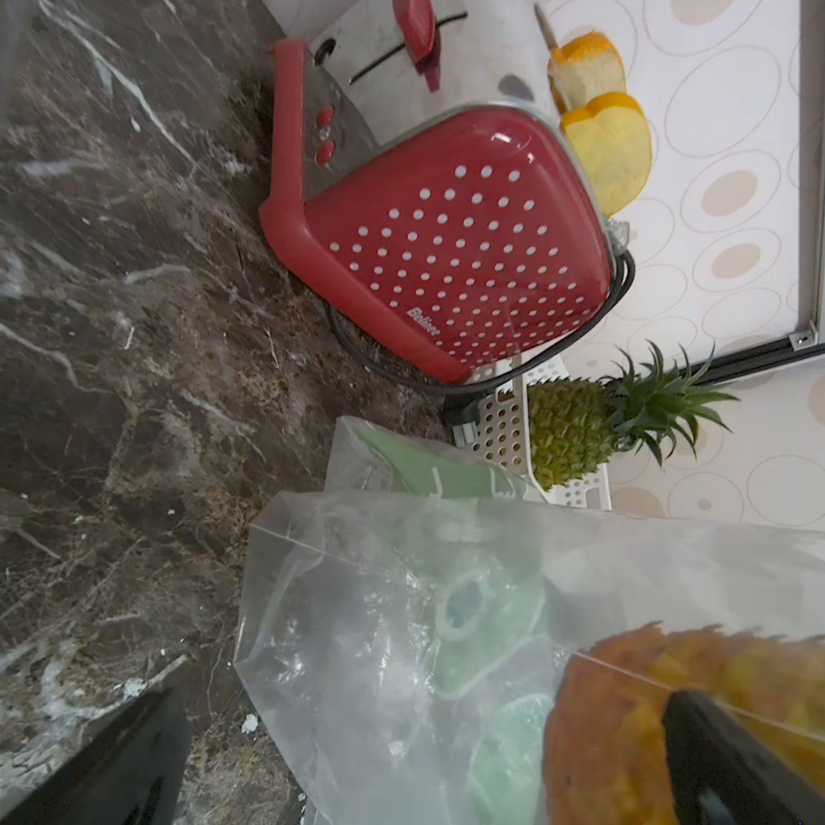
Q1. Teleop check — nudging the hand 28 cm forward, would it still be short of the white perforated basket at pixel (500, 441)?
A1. Yes.

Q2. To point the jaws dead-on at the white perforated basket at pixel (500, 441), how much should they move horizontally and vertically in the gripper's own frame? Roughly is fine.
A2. The in-plane displacement from the gripper axis to the white perforated basket at pixel (500, 441) amounts to 8 cm to the right and 13 cm down.

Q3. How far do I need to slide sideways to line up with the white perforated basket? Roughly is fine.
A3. Measured sideways from the fingers, the position of the white perforated basket is 8 cm to the right.

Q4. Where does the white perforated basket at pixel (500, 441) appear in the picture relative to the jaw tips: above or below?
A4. The white perforated basket at pixel (500, 441) appears above the jaw tips in the picture.

